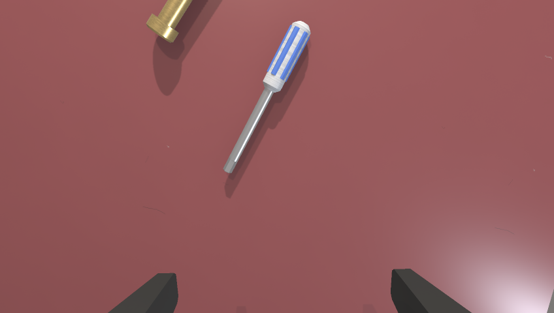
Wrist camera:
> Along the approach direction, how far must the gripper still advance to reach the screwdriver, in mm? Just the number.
95
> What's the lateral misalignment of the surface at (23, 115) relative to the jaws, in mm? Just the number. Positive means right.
-183
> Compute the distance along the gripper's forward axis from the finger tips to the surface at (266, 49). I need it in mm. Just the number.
109
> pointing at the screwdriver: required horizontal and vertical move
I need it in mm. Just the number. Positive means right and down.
-6, -80
